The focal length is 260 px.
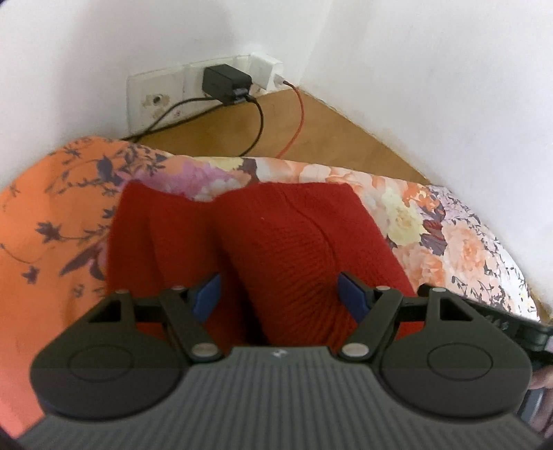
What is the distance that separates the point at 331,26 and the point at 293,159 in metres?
0.346

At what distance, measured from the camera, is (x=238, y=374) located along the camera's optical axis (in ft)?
0.166

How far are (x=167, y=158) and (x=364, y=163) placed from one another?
13.45 inches

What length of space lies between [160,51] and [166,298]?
316 millimetres

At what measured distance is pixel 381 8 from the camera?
0.365m

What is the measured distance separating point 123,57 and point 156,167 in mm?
149

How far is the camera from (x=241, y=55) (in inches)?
14.77

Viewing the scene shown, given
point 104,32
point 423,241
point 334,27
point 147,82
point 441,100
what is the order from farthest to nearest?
point 334,27 > point 441,100 > point 423,241 > point 147,82 > point 104,32

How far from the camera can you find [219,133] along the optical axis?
0.380 m

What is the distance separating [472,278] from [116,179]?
0.533 metres

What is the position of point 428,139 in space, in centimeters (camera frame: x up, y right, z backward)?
(15.6, 31.0, -46.3)

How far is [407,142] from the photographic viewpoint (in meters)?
0.499

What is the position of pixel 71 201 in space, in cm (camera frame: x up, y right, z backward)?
(1.3, -22.0, -20.2)

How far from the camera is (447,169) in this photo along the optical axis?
0.467 metres

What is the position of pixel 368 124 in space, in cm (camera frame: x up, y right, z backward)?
(20.2, 19.7, -53.5)

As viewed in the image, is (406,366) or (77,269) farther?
(77,269)

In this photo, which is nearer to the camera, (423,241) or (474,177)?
(423,241)

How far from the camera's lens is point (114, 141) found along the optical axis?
0.234 meters

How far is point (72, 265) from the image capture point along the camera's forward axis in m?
0.180

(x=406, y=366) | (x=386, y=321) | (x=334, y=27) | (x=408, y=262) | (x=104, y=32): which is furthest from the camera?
(x=334, y=27)

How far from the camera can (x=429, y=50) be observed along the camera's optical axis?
363mm

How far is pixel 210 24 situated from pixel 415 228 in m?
0.436

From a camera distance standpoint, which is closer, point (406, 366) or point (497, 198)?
point (406, 366)
